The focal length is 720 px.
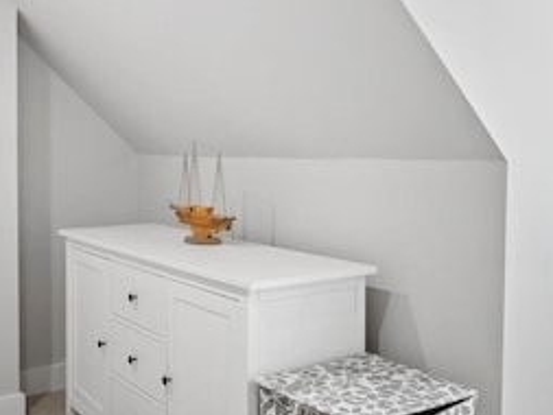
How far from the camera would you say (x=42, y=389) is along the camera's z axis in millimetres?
3754

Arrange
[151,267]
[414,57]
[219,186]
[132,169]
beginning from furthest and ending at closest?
[132,169], [219,186], [151,267], [414,57]

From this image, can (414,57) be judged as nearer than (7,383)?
Yes

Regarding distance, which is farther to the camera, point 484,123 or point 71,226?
point 71,226

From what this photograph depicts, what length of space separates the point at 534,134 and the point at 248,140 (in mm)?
1179

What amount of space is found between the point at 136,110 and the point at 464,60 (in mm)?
1880

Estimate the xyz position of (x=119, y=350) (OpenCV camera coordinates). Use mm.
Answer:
(-581, 524, 2756)

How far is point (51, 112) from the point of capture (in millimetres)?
3639

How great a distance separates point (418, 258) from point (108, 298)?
1250 mm

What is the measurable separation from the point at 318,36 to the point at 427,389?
1.02 meters

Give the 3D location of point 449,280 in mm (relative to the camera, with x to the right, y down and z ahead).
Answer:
(509, 210, 2135)

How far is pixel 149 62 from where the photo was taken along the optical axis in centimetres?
283

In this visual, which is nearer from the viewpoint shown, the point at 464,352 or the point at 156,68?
the point at 464,352

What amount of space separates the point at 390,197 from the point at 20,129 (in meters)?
2.07

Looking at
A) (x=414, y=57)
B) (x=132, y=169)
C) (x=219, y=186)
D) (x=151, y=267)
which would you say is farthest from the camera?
(x=132, y=169)

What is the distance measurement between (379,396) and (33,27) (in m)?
2.37

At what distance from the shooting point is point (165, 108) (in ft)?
10.2

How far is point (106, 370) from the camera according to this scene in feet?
9.44

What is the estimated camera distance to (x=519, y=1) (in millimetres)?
1939

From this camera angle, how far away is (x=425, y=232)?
2.20 metres

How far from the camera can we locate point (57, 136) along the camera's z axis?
367 centimetres

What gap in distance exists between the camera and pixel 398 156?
2244 mm

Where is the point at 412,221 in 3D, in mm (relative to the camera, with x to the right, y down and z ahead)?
(423, 40, 2244)
